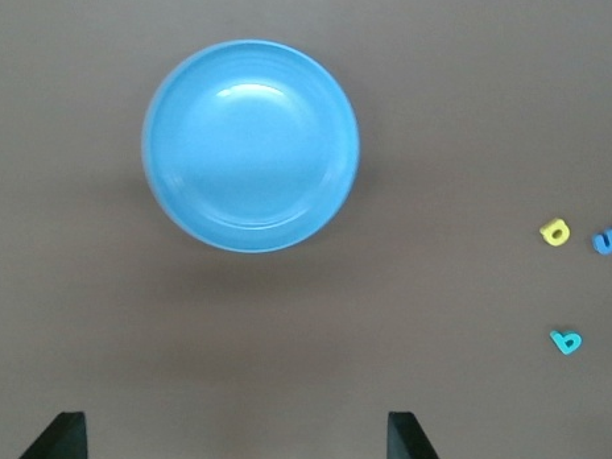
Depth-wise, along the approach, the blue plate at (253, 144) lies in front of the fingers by 33.7 centimetres.
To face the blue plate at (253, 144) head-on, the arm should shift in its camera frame up.
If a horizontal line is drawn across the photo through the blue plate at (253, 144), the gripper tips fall below it.
